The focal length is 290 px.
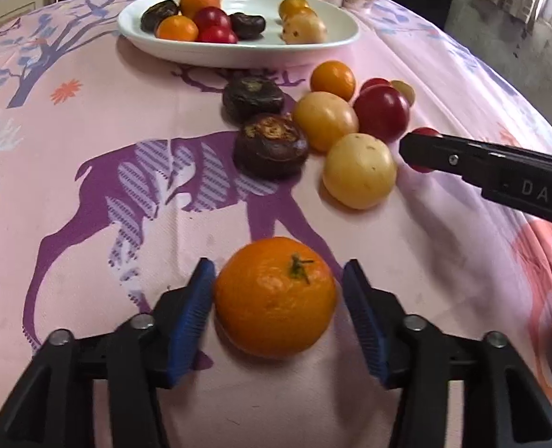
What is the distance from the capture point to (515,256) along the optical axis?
152 millimetres

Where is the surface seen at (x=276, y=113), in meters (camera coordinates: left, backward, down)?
(0.000, -0.175, -0.069)

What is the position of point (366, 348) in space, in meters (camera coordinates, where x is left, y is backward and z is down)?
(-0.029, -0.088, 0.042)

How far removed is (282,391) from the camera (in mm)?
105

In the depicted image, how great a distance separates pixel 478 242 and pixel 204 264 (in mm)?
164

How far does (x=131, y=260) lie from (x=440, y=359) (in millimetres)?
129

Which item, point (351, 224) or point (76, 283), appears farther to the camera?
point (351, 224)

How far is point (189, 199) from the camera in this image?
14.9cm

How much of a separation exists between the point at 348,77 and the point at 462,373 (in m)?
0.20

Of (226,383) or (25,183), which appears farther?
(25,183)

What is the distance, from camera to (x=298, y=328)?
0.305 feet

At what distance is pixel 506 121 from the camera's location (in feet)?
0.83

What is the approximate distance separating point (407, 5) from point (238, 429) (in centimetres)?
157.9

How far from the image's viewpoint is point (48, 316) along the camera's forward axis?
0.334ft

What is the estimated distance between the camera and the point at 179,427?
9.0 cm

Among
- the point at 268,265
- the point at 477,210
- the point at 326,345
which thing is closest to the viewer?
the point at 268,265

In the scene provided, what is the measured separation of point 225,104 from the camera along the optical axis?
17.5 cm

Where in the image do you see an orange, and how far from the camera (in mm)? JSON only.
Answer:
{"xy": [276, 297], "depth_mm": 92}
